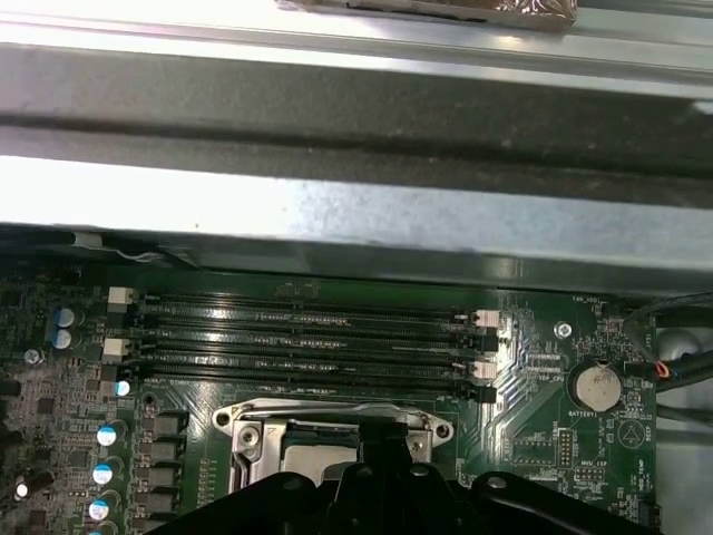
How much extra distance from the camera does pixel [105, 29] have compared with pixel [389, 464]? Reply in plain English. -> Measured from the camera, pixel [105, 29] sits behind pixel [389, 464] by 10.4 centimeters.
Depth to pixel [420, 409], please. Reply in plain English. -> The depth of pixel [420, 409] is 18.9 centimeters.
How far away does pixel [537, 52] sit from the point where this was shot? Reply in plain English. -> Seen from the camera, pixel [537, 52] lies at a depth of 23.6 centimeters.
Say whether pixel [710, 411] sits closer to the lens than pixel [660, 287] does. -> no
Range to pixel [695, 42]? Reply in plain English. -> From where the picture was taken, pixel [695, 42] is about 24.3 centimeters away.
